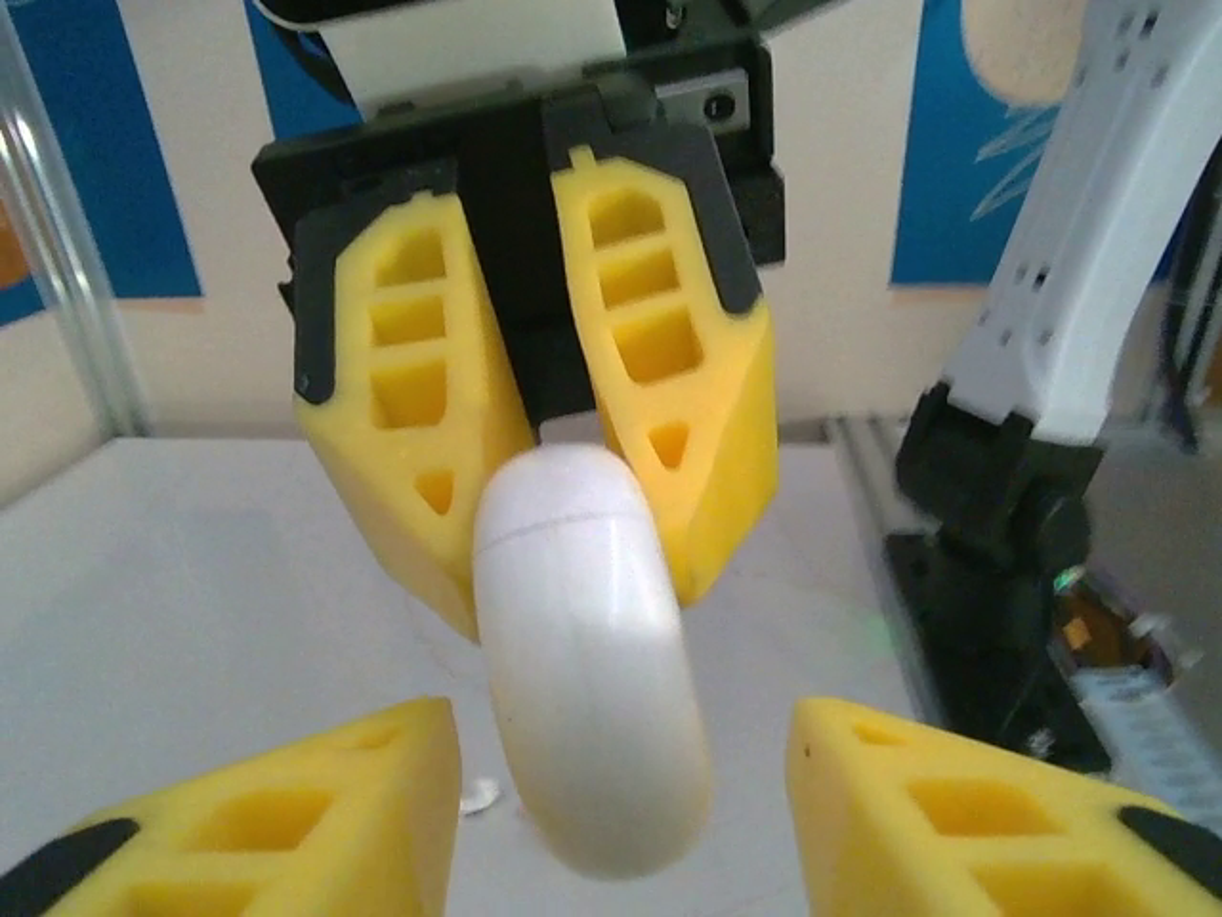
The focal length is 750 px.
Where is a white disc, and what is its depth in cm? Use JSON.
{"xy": [573, 614], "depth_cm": 6.8}
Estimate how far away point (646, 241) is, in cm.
10.5
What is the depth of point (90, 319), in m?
0.739
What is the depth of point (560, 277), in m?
0.147
